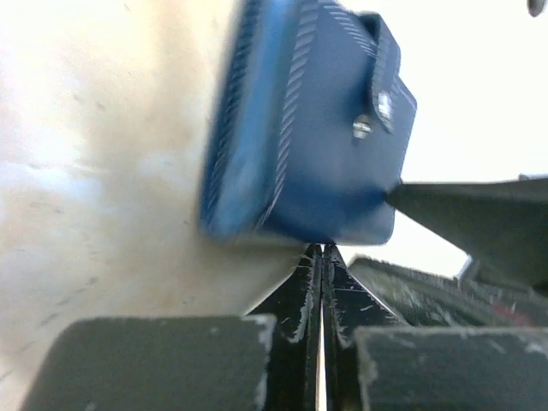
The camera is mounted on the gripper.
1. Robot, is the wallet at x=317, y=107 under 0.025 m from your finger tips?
No
